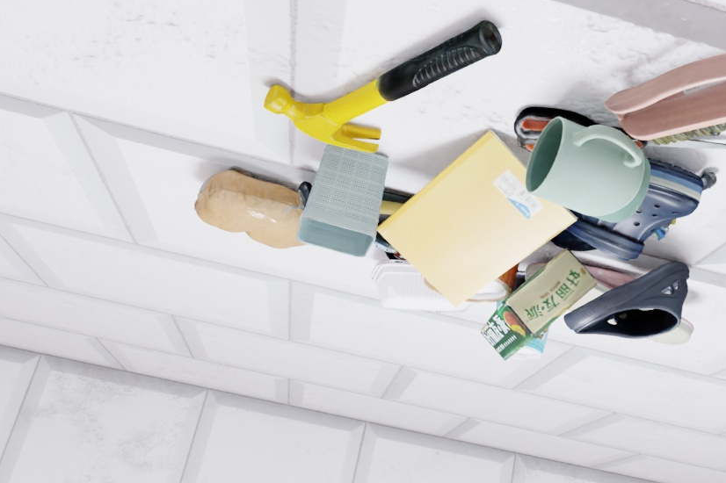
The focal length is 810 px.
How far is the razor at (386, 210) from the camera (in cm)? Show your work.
Edge pixels: (297, 188), (411, 197)
True span parallel to the image plane ≈ 15.2 cm
Apparent span = √((411 - 297)² + (197 - 188)²) = 114 px
Depth = focal length × true span / apparent span = 810 × 15.2 / 114 = 108.0 cm
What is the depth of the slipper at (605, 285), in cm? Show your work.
Edge pixels: (536, 262), (688, 340)
True span parallel to the image plane ≈ 26.1 cm
Apparent span = √((688 - 536)² + (340 - 262)²) = 171 px
Depth = focal length × true span / apparent span = 810 × 26.1 / 171 = 123.6 cm
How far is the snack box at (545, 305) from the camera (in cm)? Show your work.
Edge pixels: (492, 347), (581, 263)
True span parallel to the image plane ≈ 16.7 cm
Apparent span = √((581 - 492)² + (347 - 263)²) = 122 px
Depth = focal length × true span / apparent span = 810 × 16.7 / 122 = 110.9 cm
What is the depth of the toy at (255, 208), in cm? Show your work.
Edge pixels: (194, 205), (302, 243)
True span parallel to the image plane ≈ 16.3 cm
Apparent span = √((302 - 194)² + (243 - 205)²) = 114 px
Depth = focal length × true span / apparent span = 810 × 16.3 / 114 = 115.8 cm
